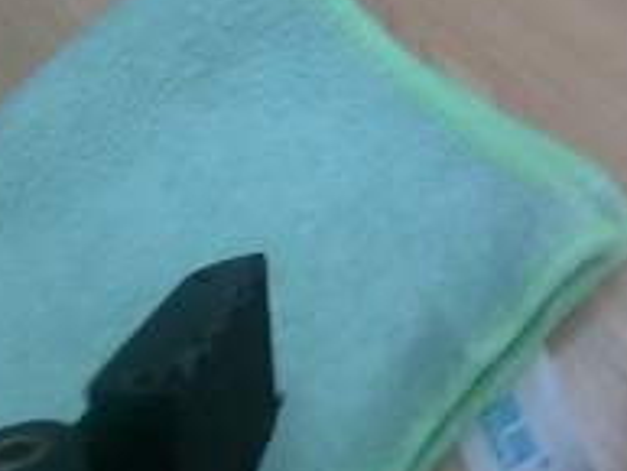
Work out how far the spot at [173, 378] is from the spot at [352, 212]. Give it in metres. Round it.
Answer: Somewhere around 0.08 m.
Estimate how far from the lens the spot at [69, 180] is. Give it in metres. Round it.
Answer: 0.15 m from the camera.
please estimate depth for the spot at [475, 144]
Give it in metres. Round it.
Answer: Maybe 0.14 m.
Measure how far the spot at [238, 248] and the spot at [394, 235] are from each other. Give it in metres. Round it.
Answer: The distance is about 0.03 m.
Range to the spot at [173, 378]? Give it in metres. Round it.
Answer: Roughly 0.07 m from the viewpoint.
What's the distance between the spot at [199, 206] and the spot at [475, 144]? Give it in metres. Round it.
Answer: Best guess: 0.06 m.
